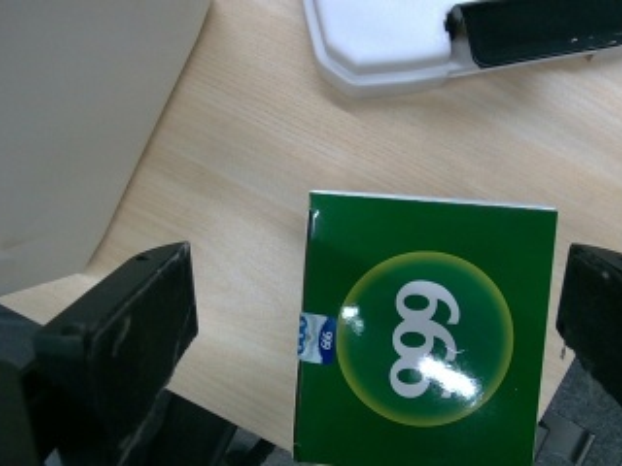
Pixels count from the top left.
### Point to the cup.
not in view

